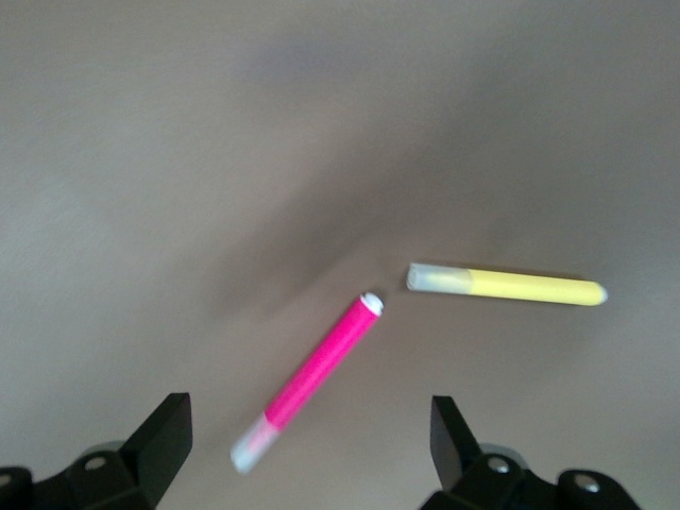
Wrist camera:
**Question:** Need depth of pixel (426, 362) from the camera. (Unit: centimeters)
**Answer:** 26.4 centimeters

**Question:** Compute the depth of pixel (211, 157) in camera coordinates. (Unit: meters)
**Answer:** 0.202 meters

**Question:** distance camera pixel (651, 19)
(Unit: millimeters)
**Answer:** 223 millimeters

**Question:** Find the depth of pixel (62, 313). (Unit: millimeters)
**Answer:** 211 millimeters

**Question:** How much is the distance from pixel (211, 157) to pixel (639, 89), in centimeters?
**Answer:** 24.2 centimeters

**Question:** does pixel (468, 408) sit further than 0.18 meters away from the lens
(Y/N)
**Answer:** Y

